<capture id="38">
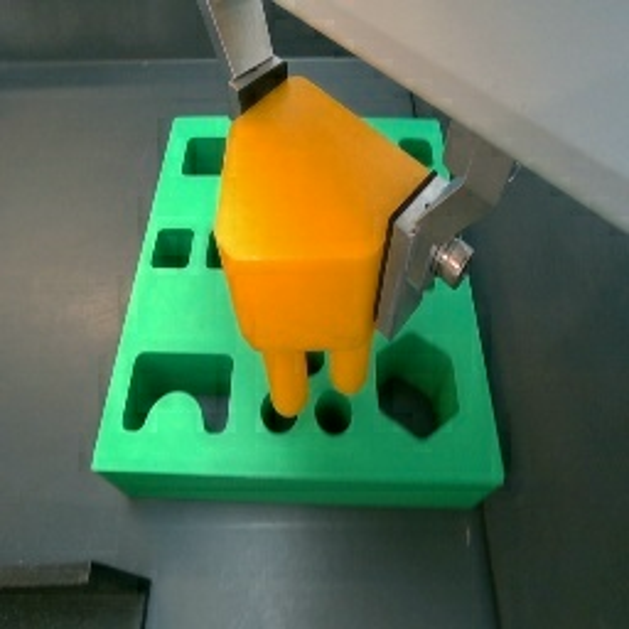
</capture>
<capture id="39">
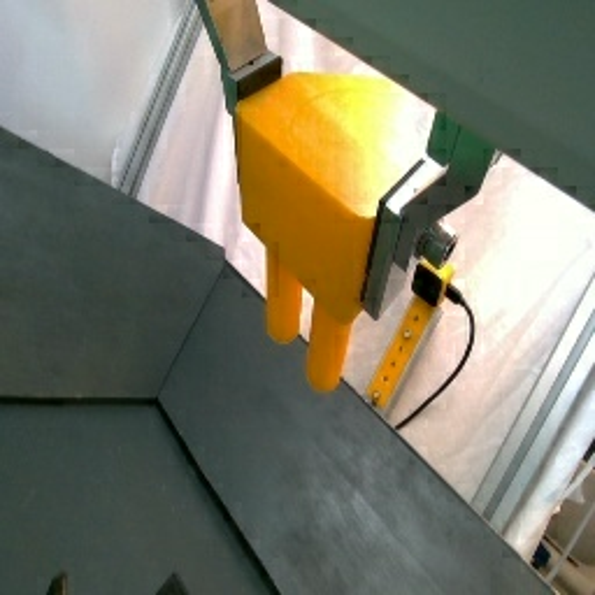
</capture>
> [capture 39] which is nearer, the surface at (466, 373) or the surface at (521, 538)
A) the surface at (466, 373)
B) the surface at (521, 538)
B
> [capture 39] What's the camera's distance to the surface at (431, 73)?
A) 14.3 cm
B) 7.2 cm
B
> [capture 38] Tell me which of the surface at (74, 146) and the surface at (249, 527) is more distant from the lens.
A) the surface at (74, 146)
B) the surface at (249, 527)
A
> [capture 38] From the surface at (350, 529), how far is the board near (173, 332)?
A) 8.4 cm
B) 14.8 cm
B
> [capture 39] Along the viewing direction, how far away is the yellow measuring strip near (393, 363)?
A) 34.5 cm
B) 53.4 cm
B
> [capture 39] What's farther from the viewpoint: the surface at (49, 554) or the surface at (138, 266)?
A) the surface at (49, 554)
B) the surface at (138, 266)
B
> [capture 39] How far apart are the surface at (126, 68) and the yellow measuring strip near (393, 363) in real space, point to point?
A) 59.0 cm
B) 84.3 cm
B
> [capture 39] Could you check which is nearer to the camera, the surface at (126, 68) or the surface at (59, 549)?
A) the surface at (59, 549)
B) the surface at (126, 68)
A
